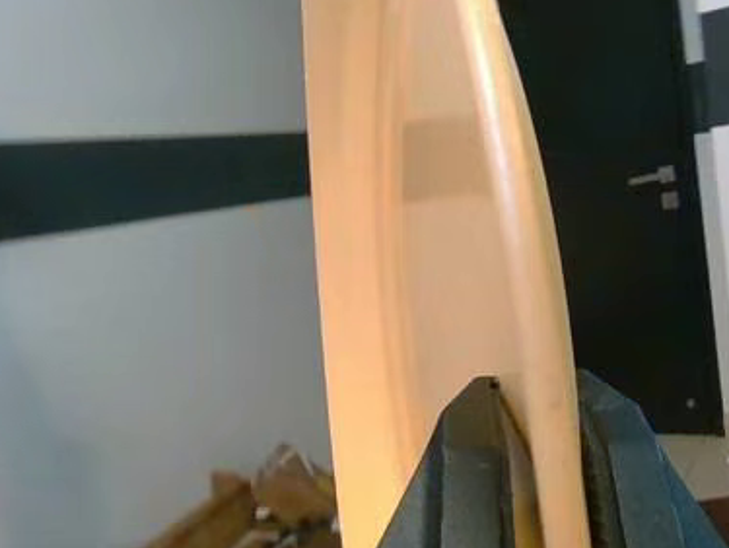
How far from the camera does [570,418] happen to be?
0.240ft

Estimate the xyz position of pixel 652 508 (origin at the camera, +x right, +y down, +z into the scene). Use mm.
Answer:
(28, 22, 72)

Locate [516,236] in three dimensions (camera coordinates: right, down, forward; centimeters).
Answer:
(1.4, -0.4, 7.3)

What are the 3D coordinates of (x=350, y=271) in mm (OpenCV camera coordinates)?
(-3, -1, 211)

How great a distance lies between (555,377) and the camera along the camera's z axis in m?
0.073

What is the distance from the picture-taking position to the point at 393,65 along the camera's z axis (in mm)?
172

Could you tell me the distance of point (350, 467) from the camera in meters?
0.213

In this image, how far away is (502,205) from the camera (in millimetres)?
74

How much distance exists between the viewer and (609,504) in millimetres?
74

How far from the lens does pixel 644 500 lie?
0.241 feet

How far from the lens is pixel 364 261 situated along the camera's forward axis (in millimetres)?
205

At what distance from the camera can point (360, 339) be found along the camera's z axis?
0.209 meters
